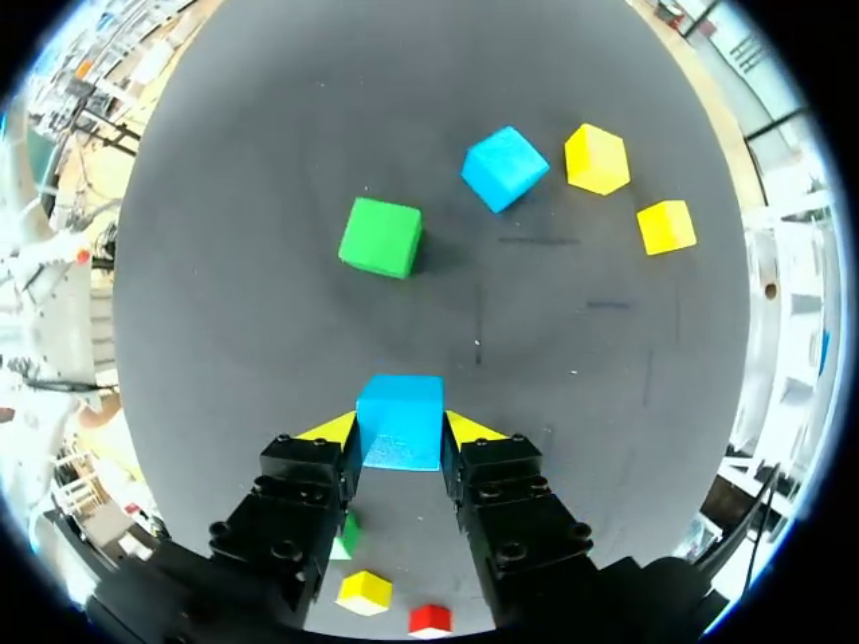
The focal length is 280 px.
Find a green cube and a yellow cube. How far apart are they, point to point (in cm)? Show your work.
Green cube: at (383, 231), depth ≈ 11.7 cm
Yellow cube: at (597, 168), depth ≈ 11.4 cm
Difference in the image plane ≈ 12.1 cm
Depth difference = 11.7 - 11.4 = 0.3 cm
Total distance = √(difference in the image plane² + depth difference²) = √(12.1² + 0.3²) = 12.1 cm
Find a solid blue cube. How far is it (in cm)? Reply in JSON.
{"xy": [502, 168], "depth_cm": 11.5}
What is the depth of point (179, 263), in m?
0.156
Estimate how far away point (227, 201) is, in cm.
15.2
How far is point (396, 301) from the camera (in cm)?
14.8
